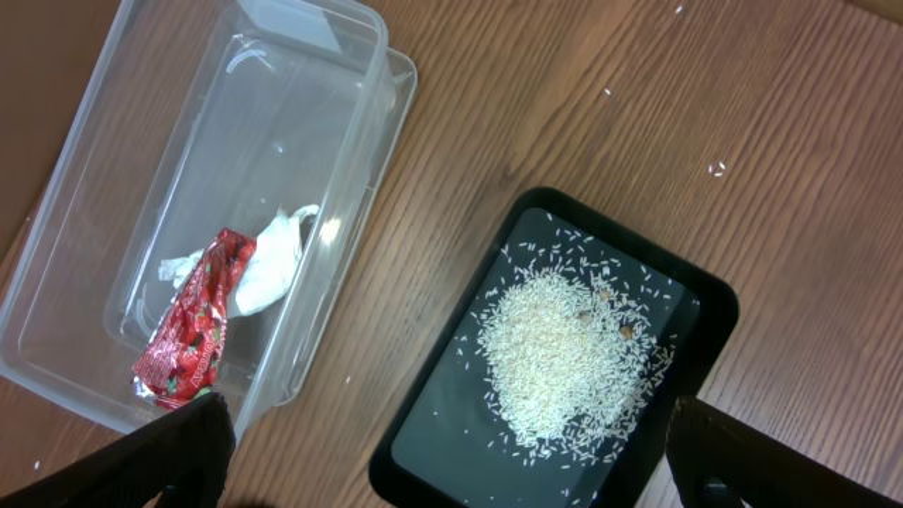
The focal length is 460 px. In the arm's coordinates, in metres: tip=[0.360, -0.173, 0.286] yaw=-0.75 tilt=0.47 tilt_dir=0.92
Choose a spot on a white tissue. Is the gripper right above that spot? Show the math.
White tissue: pixel (264, 282)
Spot straight below the gripper: (465, 306)
Gap right in the image ~ -0.159 m
Gap up in the image ~ 0.018 m
Image right, in the arm's axes = (cos(yaw), sin(yaw)) = (cos(-0.75), sin(-0.75)) = (0.732, -0.682)
Image up, in the arm's axes = (-sin(yaw), cos(yaw)) = (0.682, 0.732)
Move = gap right * image right + gap up * image up = -0.159 * (0.732, -0.682) + 0.018 * (0.682, 0.732) = (-0.104, 0.122) m
Target = tip + move = (0.360, -0.173) + (-0.104, 0.122) = (0.256, -0.051) m
Length of the move = sqrt((-0.104)**2 + 0.122**2) = 0.160 m
Lined up (within 0.02 m)? 0.160 >= 0.02, so no
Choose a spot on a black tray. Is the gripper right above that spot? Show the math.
Black tray: pixel (438, 467)
Spot straight below the gripper: (465, 306)
Gap right in the image ~ -0.022 m
Gap up in the image ~ -0.135 m
Image right, in the arm's axes = (cos(yaw), sin(yaw)) = (cos(-0.75), sin(-0.75)) = (0.732, -0.682)
Image up, in the arm's axes = (-sin(yaw), cos(yaw)) = (0.682, 0.732)
Move = gap right * image right + gap up * image up = -0.022 * (0.732, -0.682) + (-0.135) * (0.682, 0.732) = (-0.108, -0.084) m
Target = tip + move = (0.360, -0.173) + (-0.108, -0.084) = (0.252, -0.257) m
Length of the move = sqrt((-0.108)**2 + (-0.084)**2) = 0.137 m
Lined up (within 0.02 m)? 0.137 >= 0.02, so no
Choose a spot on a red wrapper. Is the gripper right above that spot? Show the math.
Red wrapper: pixel (177, 364)
Spot straight below the gripper: (465, 306)
Gap right in the image ~ -0.205 m
Gap up in the image ~ -0.039 m
Image right, in the arm's axes = (cos(yaw), sin(yaw)) = (cos(-0.75), sin(-0.75)) = (0.732, -0.682)
Image up, in the arm's axes = (-sin(yaw), cos(yaw)) = (0.682, 0.732)
Move = gap right * image right + gap up * image up = -0.205 * (0.732, -0.682) + (-0.039) * (0.682, 0.732) = (-0.177, 0.111) m
Target = tip + move = (0.360, -0.173) + (-0.177, 0.111) = (0.183, -0.062) m
Length of the move = sqrt((-0.177)**2 + 0.111**2) = 0.209 m
Lined up (within 0.02 m)? 0.209 >= 0.02, so no
